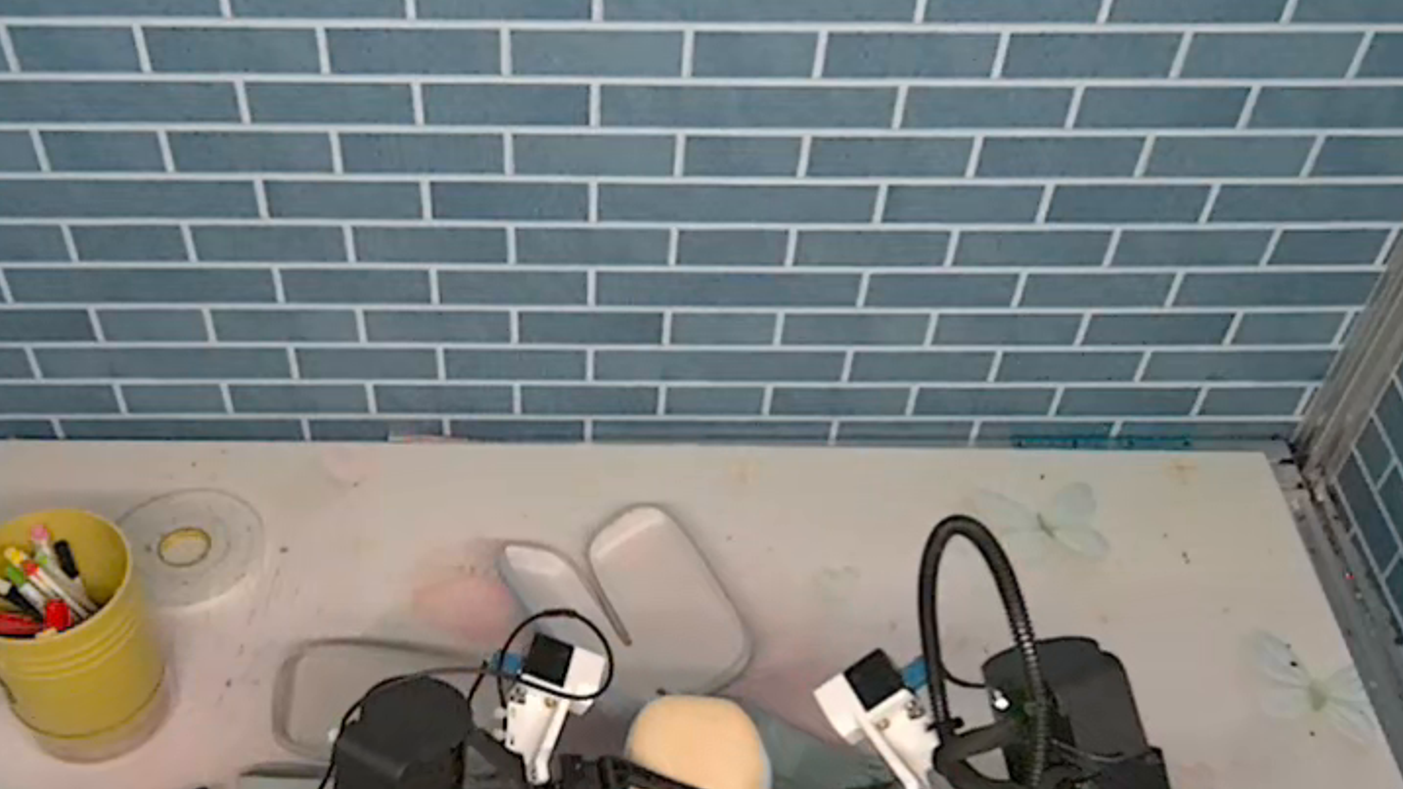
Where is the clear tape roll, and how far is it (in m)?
(190, 549), 1.165 m
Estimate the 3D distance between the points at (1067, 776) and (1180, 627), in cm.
53.5
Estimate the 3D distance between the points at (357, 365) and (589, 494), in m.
0.223
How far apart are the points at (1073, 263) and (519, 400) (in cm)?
46.3
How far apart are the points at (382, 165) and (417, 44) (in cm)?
10.3
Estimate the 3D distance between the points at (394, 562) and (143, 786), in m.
0.258
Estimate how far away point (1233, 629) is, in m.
1.128
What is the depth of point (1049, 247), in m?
1.114
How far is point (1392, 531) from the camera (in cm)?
118.6
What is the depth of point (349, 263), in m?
1.125
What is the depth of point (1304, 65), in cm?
100.3
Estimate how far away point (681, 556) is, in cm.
114.2
